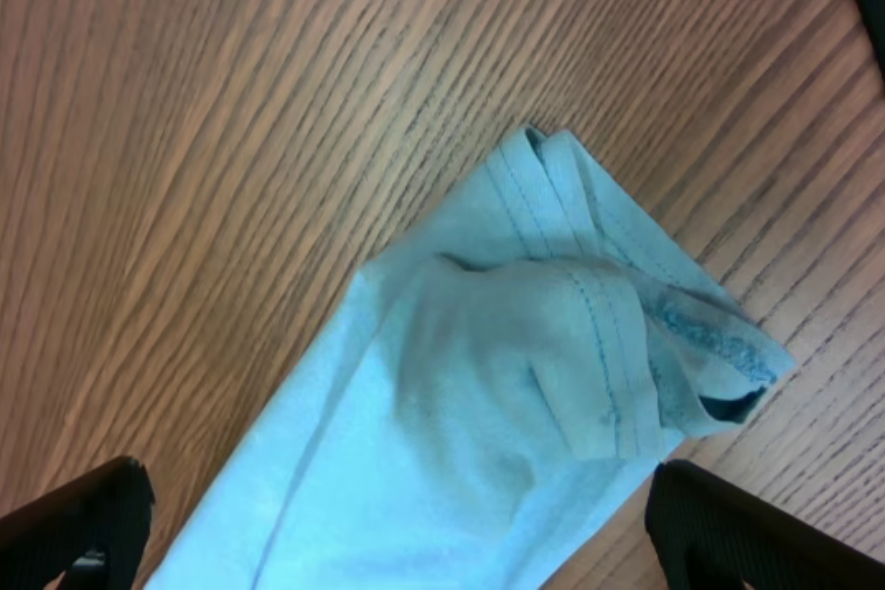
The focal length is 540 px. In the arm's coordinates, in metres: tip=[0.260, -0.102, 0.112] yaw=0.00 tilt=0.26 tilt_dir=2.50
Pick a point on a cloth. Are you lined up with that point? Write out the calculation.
Cloth: at (533, 345)
Where the gripper would land: (452, 335)
Error right in the picture ≈ 0.024 m
Error up in the picture ≈ 0.001 m
Picture right, in the arm's axes = (cos(yaw), sin(yaw)) = (cos(0.00), sin(0.00)) = (1.000, 0.000)
Picture up, in the arm's axes = (-sin(yaw), cos(yaw)) = (0.000, 1.000)
Move = error right · picture right + error up · picture up = 0.024 · (1.000, 0.000) + 0.001 · (0.000, 1.000) = (0.024, 0.001) m
New position = tip + move = (0.260, -0.102) + (0.024, 0.001) = (0.284, -0.101) m
Distance to move = √(0.024² + 0.001²) = 0.024 m
Lined up (within 0.02 m)? 0.024 ≥ 0.02, so no
